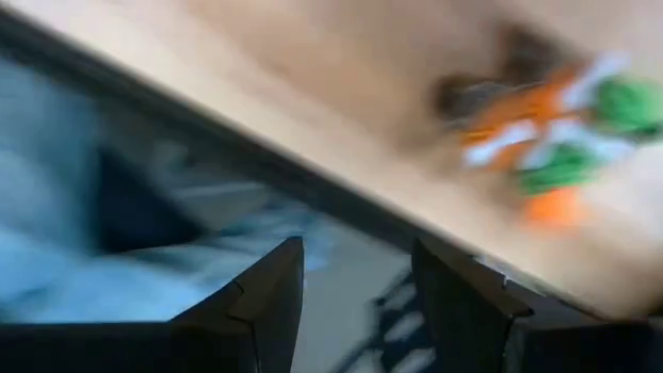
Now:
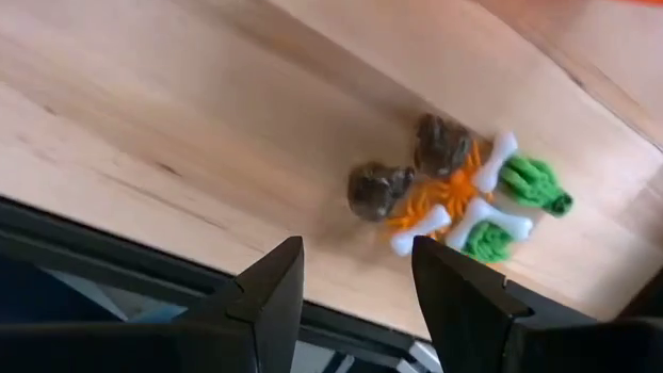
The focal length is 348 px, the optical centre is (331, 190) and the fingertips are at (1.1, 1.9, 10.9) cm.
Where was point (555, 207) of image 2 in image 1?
[647, 132]
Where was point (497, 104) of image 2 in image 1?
[606, 20]
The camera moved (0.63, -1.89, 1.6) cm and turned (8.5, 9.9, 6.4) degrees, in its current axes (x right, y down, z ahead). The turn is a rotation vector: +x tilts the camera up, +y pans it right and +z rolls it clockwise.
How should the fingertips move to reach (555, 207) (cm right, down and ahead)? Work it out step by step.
Match in image 1: (647, 132)
Lens distortion: small
With the camera's turn undone = (647, 132) rotated by (-8.5, -9.9, -6.4) degrees = (543, 161)
Disparity in y = 161 - 207 = -46 px
Pixels from centre = 161 - 190 = -29 px
Depth = (focal length * move down - pixels from centre * move ahead) / disparity = (348 * (-1.89) - (-29) * 1.6) / (-46) = (-657.72 - (-46.4)) / (-46) = -611.32 / (-46) = 13.3 cm
Right of the camera = (x - centre x) * depth / focal length = (555 - 331) * 13.3 / 348 = 8.6 cm
Down from the camera = (y - centre y) * depth / focal length = (207 - 190) * 13.3 / 348 = 0.6 cm
From the fingertips = (right, down, depth) - fingertips = (8.6, 0.6, 13.3) - (1.1, 1.9, 10.9) = (7.5, -1.3, 2.4) cm
Between the fingers? no
